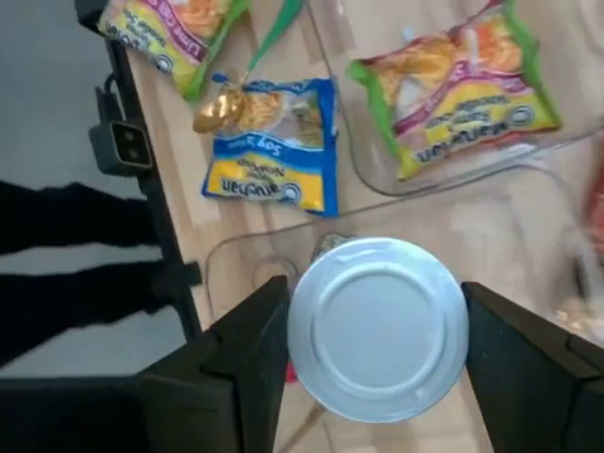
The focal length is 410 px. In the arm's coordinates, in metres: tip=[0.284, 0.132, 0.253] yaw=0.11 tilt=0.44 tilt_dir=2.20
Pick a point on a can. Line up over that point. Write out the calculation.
Can: pixel (376, 330)
Going straight down, the gripper lands at: (378, 297)
Offset right in the picture ≈ 0.001 m
Offset up in the picture ≈ -0.005 m
Picture right, in the arm's axes = (cos(yaw), sin(yaw)) = (cos(0.11), sin(0.11)) = (0.994, 0.110)
Picture up, in the arm's axes = (-sin(yaw), cos(yaw)) = (-0.110, 0.994)
Move = offset right · picture right + offset up · picture up = 0.001 · (0.994, 0.110) + (-0.005) · (-0.110, 0.994) = (0.002, -0.005) m
New position = tip + move = (0.284, 0.132) + (0.002, -0.005) = (0.286, 0.127) m
Length of the move = √(0.002² + (-0.005)²) = 0.005 m
Lined up already (within 0.02 m)? 0.005 < 0.02, so yes
